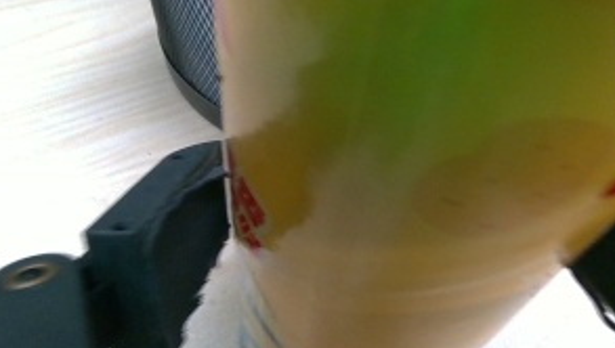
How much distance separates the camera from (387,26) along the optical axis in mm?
40

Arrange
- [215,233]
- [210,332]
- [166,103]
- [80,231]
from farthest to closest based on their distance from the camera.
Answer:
[166,103] → [80,231] → [210,332] → [215,233]

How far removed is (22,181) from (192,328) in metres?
0.096

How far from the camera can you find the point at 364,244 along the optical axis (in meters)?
0.063

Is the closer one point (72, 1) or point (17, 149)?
point (17, 149)

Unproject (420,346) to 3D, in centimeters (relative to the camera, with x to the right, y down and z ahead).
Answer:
(2.2, 3.4, 8.9)

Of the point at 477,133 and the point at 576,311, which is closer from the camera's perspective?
the point at 477,133

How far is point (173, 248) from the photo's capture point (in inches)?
2.96

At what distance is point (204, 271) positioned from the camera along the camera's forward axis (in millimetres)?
86

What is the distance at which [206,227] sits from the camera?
8.6 centimetres

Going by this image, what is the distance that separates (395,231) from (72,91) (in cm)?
21.5

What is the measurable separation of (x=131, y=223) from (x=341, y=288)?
0.109 ft

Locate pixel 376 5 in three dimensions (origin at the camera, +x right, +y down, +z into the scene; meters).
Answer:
(0.006, -0.015, 0.039)

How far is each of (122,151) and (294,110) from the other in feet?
0.573

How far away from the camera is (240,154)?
2.59 inches

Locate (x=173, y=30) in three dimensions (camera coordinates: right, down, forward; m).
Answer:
(-0.057, -0.062, 0.200)

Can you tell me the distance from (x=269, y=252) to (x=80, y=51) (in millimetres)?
220

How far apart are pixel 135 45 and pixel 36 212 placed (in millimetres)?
110

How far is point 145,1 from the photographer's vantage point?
0.928ft

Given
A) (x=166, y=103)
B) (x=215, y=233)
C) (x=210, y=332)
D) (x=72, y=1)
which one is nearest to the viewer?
(x=215, y=233)

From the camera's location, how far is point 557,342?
162 mm

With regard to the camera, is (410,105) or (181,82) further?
(181,82)

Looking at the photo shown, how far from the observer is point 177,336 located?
77 mm
